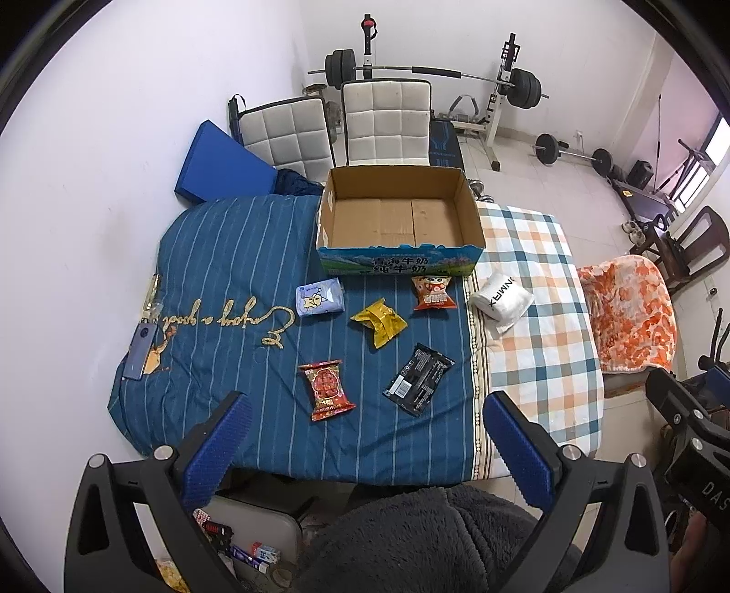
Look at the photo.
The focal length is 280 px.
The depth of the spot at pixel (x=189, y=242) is 25 inches.
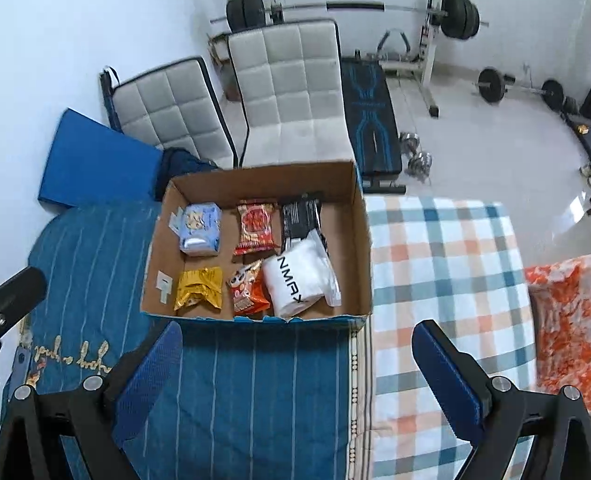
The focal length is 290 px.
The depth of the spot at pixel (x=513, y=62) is 61 inches.
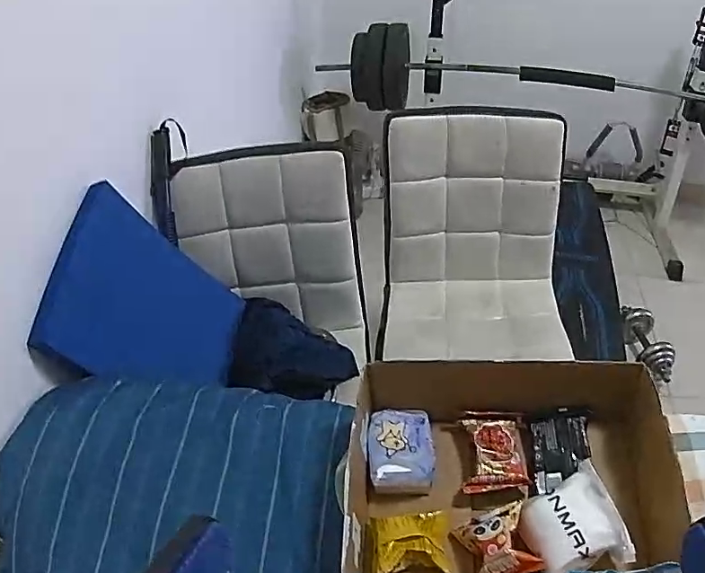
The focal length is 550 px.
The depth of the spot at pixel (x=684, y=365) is 62 inches.
